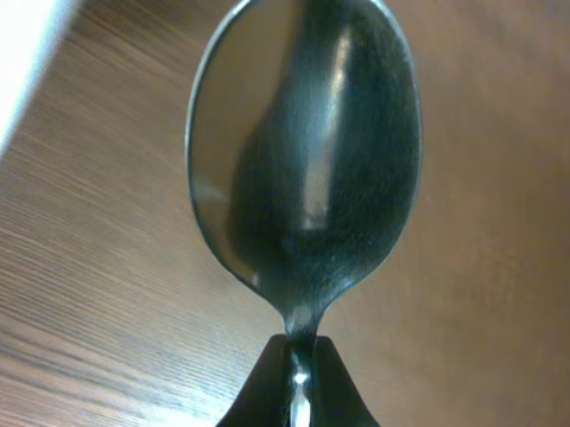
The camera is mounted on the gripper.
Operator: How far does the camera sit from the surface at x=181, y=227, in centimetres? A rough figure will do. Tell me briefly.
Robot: The estimated depth of the surface at x=181, y=227 from the camera is 21 centimetres.
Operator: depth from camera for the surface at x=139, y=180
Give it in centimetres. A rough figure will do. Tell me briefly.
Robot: Along the camera's viewing axis, the surface at x=139, y=180 is 20 centimetres out.
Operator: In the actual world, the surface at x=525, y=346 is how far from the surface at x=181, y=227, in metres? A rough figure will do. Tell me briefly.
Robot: As the crow flies, the surface at x=525, y=346 to the surface at x=181, y=227 is 0.25 metres.
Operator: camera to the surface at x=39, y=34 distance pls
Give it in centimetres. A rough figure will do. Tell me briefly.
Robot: The camera is separated from the surface at x=39, y=34 by 18 centimetres.
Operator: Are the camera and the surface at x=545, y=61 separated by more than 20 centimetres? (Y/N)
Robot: Y.
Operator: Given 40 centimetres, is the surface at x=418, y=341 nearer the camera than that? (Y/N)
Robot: Y.
